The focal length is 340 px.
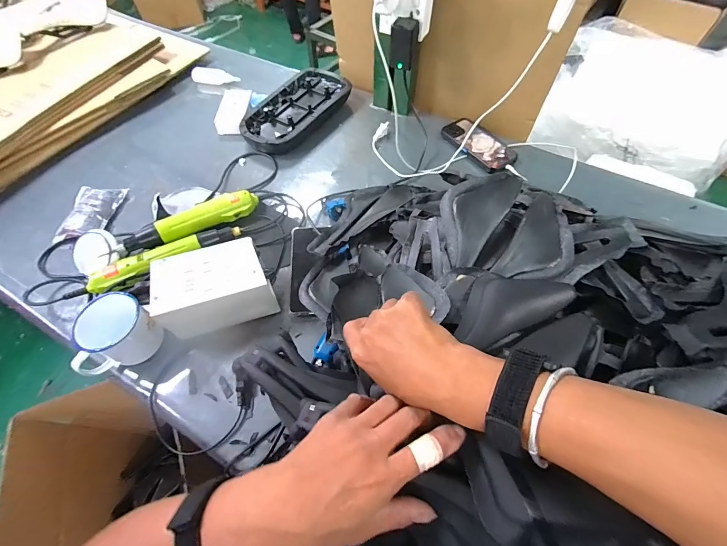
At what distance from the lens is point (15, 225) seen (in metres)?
0.716

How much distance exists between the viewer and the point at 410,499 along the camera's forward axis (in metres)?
0.251

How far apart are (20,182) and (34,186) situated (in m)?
0.023

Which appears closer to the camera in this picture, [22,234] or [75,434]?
[22,234]

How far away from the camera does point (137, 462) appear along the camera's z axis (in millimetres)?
988

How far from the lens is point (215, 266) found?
1.620 feet

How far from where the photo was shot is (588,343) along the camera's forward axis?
378mm

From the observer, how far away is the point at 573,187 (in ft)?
2.503

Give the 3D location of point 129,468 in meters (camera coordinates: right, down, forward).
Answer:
(-0.678, 0.566, 0.974)

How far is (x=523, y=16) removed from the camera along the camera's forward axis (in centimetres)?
59.2

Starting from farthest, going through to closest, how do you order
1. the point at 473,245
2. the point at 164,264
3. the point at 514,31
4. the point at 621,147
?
the point at 621,147 > the point at 514,31 > the point at 164,264 > the point at 473,245

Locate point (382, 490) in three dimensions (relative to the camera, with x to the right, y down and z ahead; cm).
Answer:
(1.3, 14.2, 21.9)

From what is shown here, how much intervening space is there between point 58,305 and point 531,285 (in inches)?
28.62

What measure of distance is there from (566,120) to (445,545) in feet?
6.717

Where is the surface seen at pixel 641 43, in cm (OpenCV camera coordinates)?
(144.5, -119.2, 174.8)

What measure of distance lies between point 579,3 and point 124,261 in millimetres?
852

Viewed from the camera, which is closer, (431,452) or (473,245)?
(431,452)

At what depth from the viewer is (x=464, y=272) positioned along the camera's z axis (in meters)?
0.413

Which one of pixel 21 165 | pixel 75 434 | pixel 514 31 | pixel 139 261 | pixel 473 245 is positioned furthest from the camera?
pixel 75 434

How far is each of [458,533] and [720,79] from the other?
8.273 ft

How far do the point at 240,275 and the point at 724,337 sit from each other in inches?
21.78

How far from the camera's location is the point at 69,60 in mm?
885

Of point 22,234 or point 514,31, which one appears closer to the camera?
point 514,31
